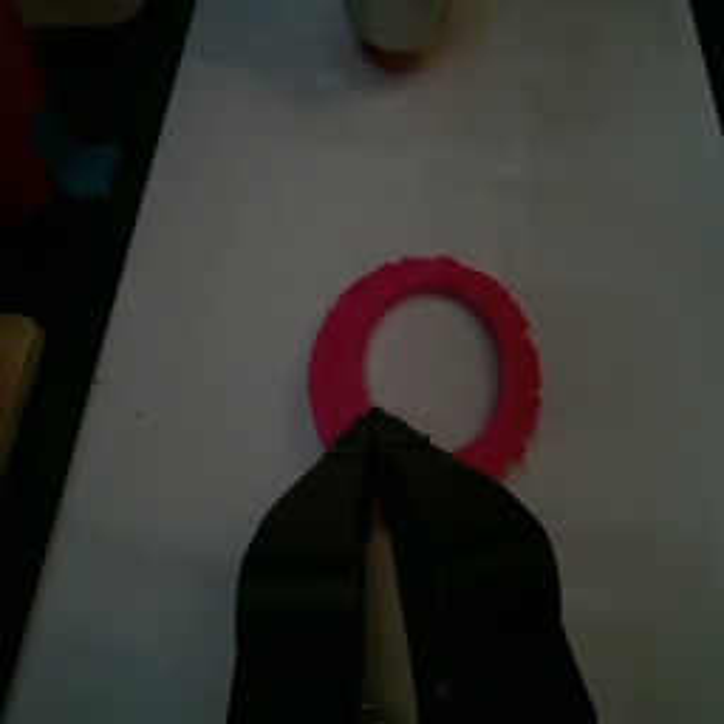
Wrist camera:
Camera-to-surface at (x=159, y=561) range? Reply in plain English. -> The surface at (x=159, y=561) lies at roughly 129 millimeters from the camera.
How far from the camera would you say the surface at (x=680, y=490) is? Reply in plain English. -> The surface at (x=680, y=490) has a depth from the camera of 130 millimeters.
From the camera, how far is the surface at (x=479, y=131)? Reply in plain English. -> Relative to the camera, the surface at (x=479, y=131) sits at a depth of 178 millimeters.
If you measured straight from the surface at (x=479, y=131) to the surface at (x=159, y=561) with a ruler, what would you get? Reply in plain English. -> The direct distance between the surface at (x=479, y=131) and the surface at (x=159, y=561) works out to 164 millimeters.
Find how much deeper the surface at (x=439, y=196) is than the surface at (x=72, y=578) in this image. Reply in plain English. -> The distance from the camera to the surface at (x=439, y=196) exceeds that to the surface at (x=72, y=578) by 40 millimeters.
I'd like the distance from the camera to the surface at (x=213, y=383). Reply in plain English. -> The depth of the surface at (x=213, y=383) is 148 millimeters.
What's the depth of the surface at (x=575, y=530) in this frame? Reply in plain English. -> The distance from the camera to the surface at (x=575, y=530) is 128 millimeters.
